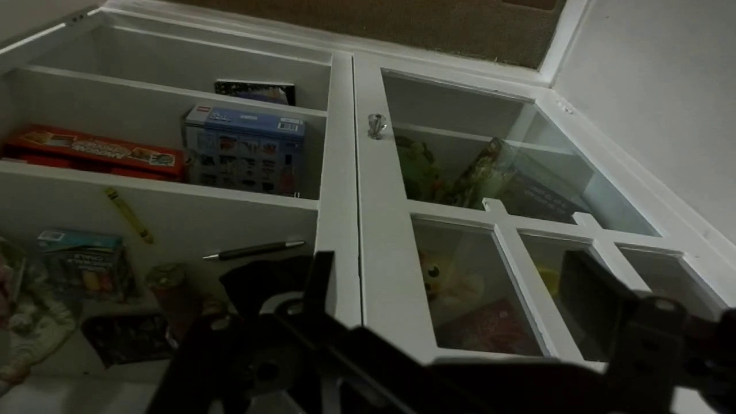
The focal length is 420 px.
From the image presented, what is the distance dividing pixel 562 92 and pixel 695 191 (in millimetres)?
447

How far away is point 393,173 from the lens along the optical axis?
1.736 feet

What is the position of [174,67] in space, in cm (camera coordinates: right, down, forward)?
(-48.1, -34.9, 103.2)

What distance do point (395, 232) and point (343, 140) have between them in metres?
0.22

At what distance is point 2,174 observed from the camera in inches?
18.43

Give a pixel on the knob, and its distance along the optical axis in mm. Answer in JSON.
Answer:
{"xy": [376, 126], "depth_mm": 614}

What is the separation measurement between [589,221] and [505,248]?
0.14m

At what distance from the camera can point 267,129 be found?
699 millimetres

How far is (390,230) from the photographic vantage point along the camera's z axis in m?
0.43

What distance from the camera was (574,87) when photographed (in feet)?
3.06

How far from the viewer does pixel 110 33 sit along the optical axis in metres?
0.98

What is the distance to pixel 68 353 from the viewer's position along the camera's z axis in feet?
2.19

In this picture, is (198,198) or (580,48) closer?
(198,198)

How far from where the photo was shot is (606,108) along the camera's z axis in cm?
81.1

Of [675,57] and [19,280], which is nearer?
[19,280]

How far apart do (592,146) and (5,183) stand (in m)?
0.86

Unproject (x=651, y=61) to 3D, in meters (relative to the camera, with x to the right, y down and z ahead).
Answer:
(0.477, -0.252, 0.717)

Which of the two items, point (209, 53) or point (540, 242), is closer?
point (540, 242)
